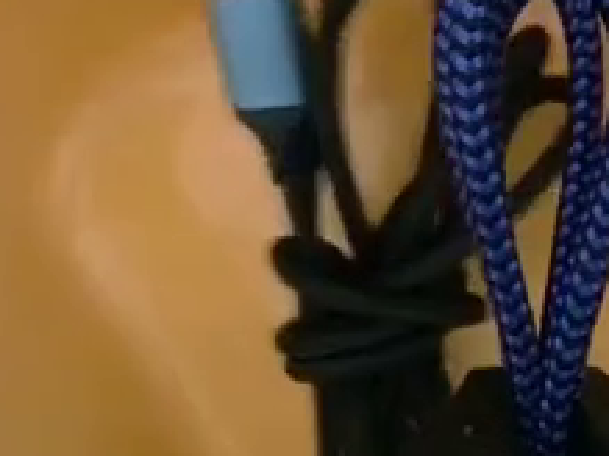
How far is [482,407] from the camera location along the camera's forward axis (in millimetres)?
88

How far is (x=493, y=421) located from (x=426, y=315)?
0.245ft

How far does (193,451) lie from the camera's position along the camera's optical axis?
0.205 metres

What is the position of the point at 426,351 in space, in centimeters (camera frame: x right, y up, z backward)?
(2.3, -2.3, -16.4)

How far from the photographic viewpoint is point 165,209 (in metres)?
0.197

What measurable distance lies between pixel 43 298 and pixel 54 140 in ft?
0.107

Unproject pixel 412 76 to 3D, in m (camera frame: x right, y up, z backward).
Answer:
(0.022, 0.029, -0.176)

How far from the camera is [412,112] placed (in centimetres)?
17.7

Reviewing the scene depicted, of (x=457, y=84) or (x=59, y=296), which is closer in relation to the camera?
(x=457, y=84)

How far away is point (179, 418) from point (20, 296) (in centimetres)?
4.3

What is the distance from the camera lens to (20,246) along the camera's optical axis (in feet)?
0.638

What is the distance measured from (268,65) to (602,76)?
0.204 ft

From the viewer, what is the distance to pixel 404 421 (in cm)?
16.8

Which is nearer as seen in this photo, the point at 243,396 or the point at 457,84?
the point at 457,84

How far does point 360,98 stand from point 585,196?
0.092m

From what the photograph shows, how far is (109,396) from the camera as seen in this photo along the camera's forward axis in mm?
198

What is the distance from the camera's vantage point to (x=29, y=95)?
7.17 inches

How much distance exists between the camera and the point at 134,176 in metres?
0.197

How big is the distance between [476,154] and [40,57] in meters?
0.107

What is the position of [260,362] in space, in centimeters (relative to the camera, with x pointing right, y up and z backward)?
(-0.9, -2.9, -19.9)
